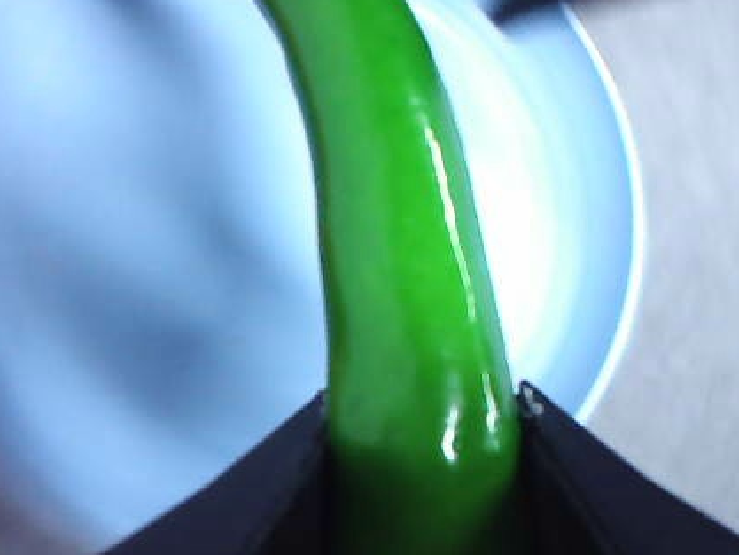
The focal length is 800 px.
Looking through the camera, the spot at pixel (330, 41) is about 12.1 cm away.
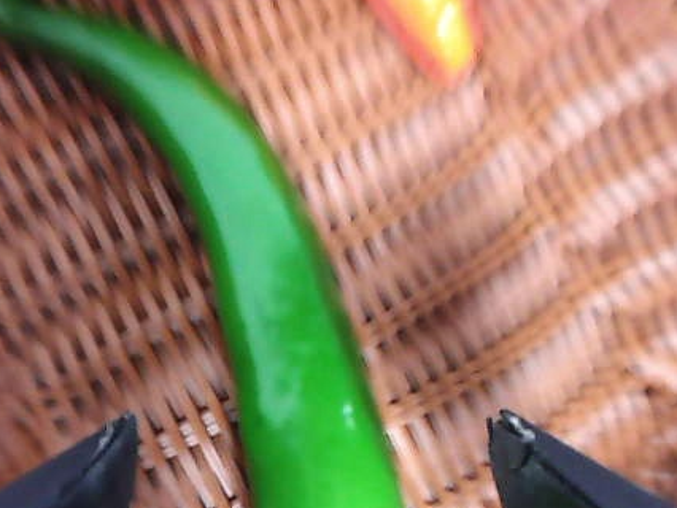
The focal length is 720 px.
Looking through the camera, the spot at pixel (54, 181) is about 16.7 cm away.
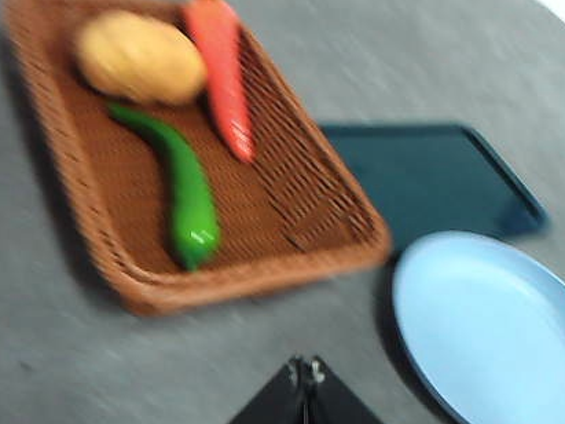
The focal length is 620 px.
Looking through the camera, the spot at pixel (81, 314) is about 36.7 cm away.
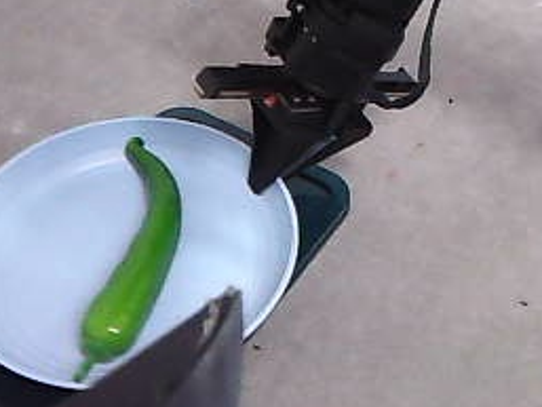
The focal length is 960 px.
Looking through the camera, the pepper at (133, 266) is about 60.4 cm away.
